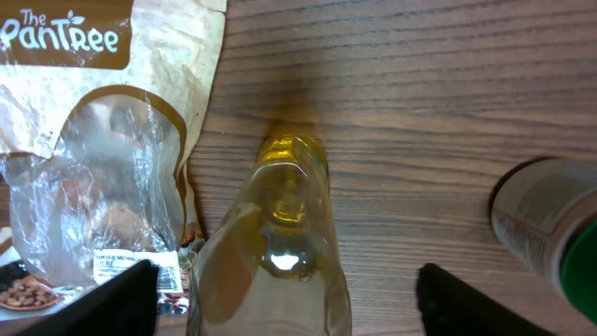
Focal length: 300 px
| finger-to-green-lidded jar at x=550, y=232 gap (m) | 0.135 |
